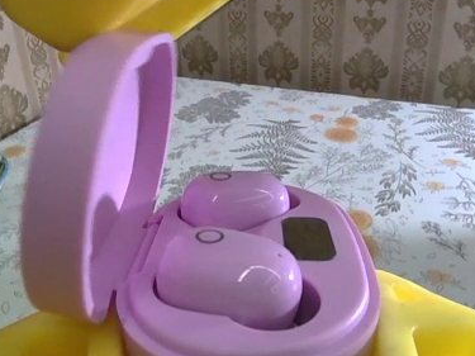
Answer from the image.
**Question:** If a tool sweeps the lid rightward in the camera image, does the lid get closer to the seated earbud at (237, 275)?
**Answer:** yes

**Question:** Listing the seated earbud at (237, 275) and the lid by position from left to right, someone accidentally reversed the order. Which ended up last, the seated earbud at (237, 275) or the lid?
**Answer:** the lid

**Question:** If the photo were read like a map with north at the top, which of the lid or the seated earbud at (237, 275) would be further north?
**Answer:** the lid

